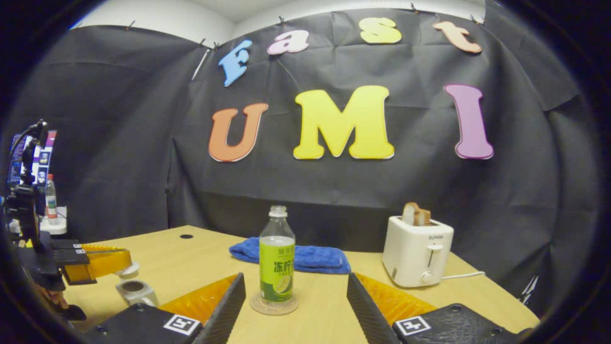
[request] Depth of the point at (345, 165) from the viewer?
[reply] around 70.0 centimeters
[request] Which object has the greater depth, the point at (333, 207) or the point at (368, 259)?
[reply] the point at (333, 207)
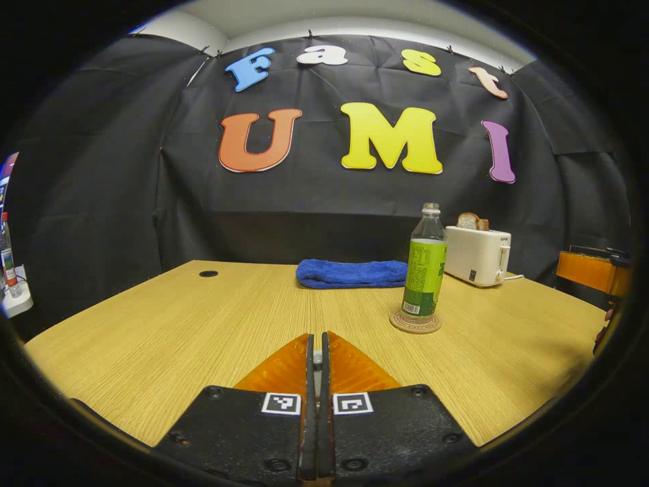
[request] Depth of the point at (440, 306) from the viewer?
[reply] around 36.1 centimeters
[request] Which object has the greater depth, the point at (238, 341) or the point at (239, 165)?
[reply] the point at (239, 165)
